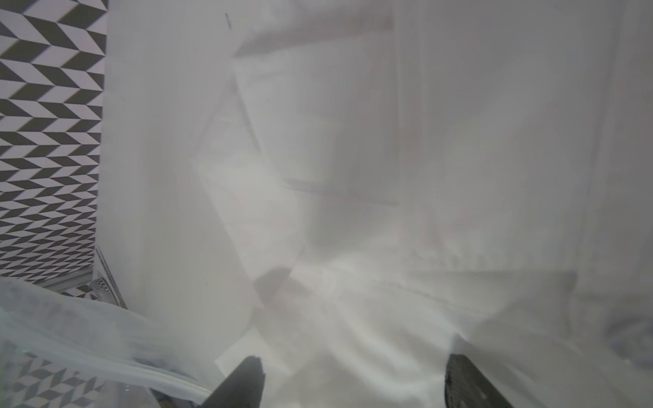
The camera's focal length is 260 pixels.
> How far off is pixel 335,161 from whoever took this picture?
Roughly 4.1 in
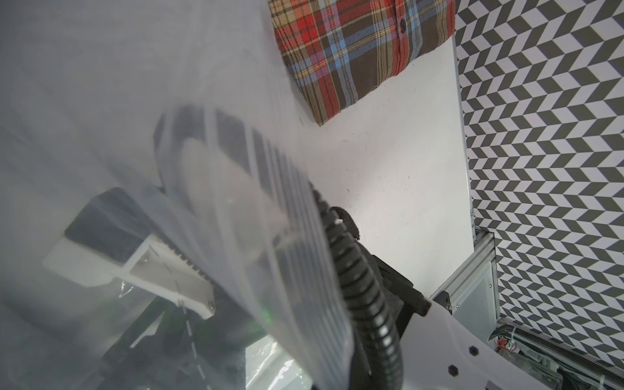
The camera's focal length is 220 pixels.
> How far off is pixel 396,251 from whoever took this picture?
Roughly 16.2 in
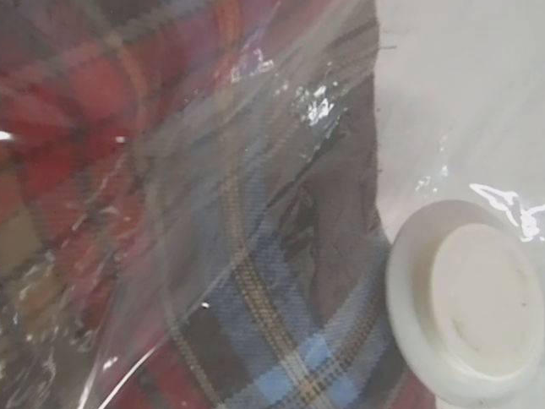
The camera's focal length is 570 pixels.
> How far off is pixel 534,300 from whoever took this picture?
Roughly 7.6 in
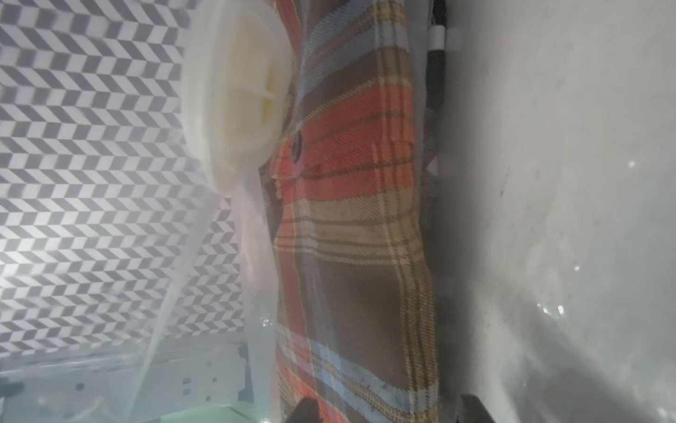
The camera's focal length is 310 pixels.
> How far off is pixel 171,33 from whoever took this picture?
Roughly 17.8 in
